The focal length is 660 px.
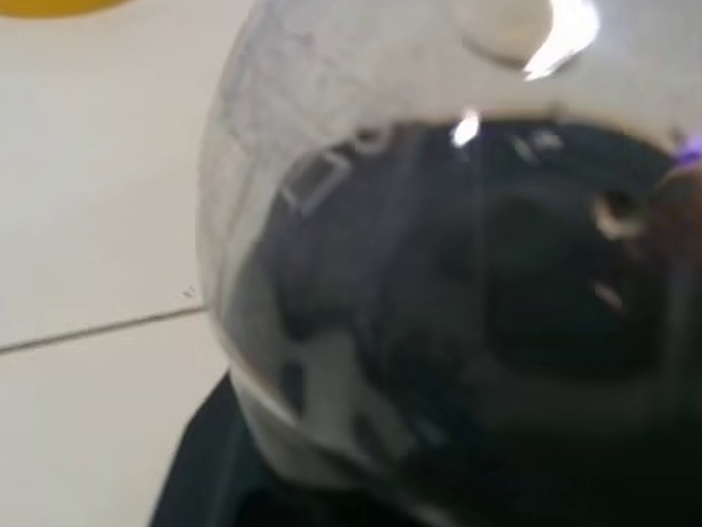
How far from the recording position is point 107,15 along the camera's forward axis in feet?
1.173

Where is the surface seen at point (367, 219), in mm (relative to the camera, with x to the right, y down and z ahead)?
(3, -8, 123)

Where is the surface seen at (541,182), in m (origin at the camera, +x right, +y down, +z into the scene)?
(0.038, -0.016, 0.126)

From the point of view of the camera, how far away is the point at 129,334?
174mm

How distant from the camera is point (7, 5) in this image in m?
0.350

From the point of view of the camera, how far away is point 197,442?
7.4 cm

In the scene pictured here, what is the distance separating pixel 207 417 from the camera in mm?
75

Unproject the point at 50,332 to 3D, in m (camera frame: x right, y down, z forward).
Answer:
(-0.076, 0.018, 0.174)

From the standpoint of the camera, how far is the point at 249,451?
2.64 inches

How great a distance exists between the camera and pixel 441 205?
123mm

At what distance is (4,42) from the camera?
330mm

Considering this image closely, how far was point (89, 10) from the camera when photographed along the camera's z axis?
361 mm

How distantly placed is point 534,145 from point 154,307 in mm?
108
